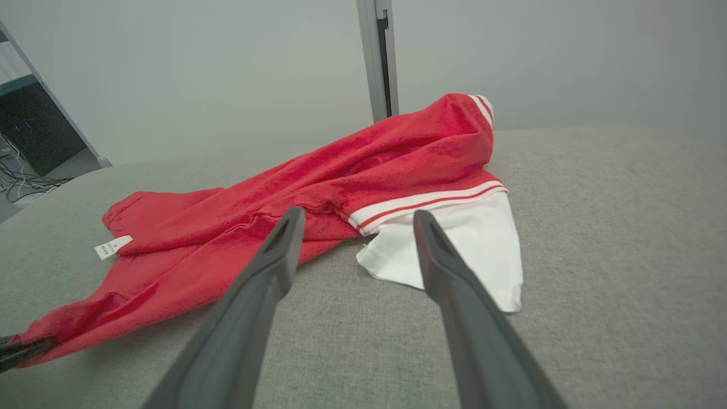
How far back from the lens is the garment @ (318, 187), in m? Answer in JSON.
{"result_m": 0.230}
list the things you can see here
red and white cloth, gripper fingers, grey surface, pale panels, cables
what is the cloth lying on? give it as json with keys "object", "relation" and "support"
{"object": "cloth", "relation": "on", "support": "grey surface"}
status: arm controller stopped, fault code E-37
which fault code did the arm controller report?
E-37
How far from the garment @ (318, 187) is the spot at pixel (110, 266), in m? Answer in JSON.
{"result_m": 0.229}
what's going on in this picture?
a crumpled red and white piece of fabric is spread on a grey surface, with a gripper's two dark fingers in front and another dark tip at the left edge of the cloth.
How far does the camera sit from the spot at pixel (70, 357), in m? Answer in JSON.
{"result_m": 0.197}
